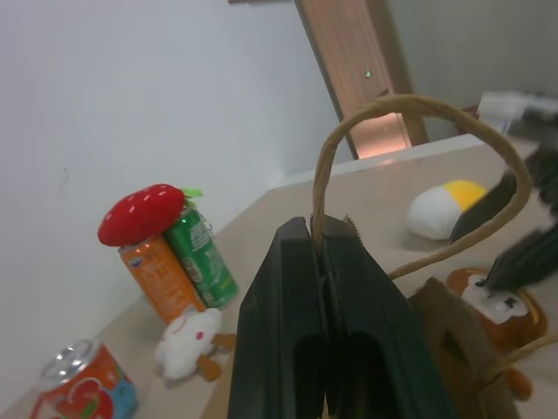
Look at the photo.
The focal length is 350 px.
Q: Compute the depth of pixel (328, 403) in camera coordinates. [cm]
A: 6.6 centimetres
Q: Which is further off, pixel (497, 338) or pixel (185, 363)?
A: Pixel (185, 363)
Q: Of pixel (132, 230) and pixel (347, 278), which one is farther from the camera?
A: Pixel (132, 230)
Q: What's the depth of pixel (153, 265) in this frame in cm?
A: 42.5 centimetres
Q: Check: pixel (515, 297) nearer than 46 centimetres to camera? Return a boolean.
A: True
